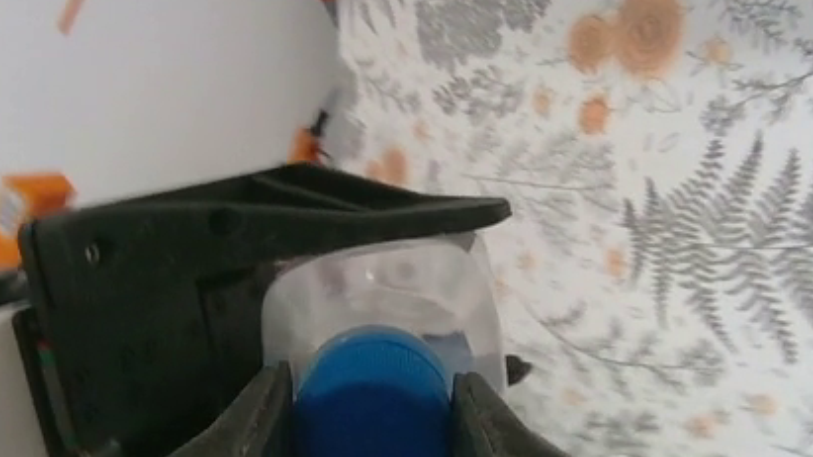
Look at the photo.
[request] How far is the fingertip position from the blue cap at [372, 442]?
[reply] Roughly 1.4 cm.
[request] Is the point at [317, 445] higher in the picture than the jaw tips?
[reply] No.
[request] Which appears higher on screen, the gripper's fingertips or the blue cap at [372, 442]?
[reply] The gripper's fingertips.
